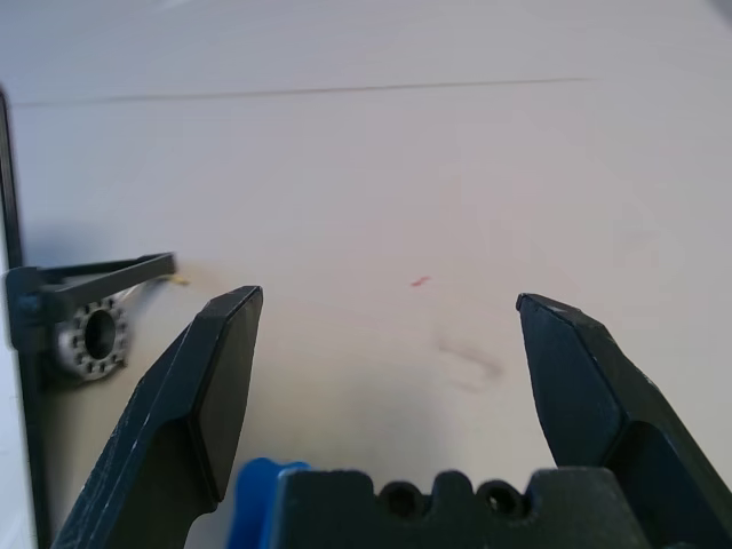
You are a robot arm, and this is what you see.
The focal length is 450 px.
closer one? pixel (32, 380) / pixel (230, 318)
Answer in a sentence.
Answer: Looking at pixel (32, 380) and pixel (230, 318), what sits nearer the lens is pixel (230, 318).
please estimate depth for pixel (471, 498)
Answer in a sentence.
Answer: Pixel (471, 498) sits 6.1 cm from the camera.
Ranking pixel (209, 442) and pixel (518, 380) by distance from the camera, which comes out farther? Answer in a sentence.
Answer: In terms of distance to the camera, between pixel (209, 442) and pixel (518, 380) the larger belongs to pixel (518, 380).
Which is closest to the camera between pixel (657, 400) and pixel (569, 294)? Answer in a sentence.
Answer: Weighing pixel (657, 400) against pixel (569, 294) for camera distance, the nearer is pixel (657, 400).
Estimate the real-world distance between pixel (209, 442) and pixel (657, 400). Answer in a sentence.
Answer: The direct distance between pixel (209, 442) and pixel (657, 400) works out to 7.9 cm.
